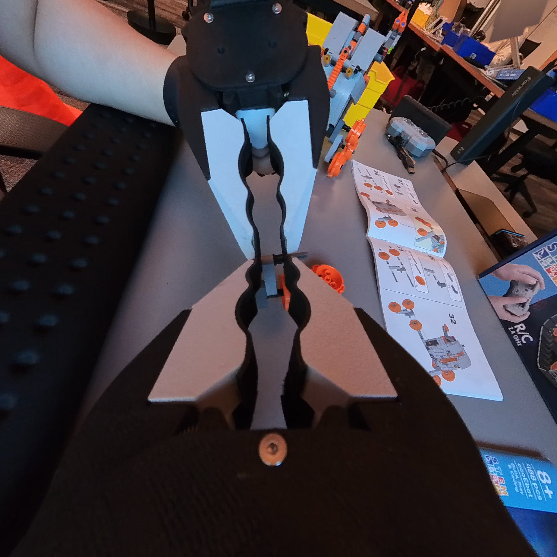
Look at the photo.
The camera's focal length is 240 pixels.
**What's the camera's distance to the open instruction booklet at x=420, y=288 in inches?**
11.5

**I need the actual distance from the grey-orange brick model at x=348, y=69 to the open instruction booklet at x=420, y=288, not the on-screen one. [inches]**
10.9

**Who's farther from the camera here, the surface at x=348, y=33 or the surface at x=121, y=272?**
surface at x=348, y=33

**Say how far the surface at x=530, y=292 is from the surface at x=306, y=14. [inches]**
14.0

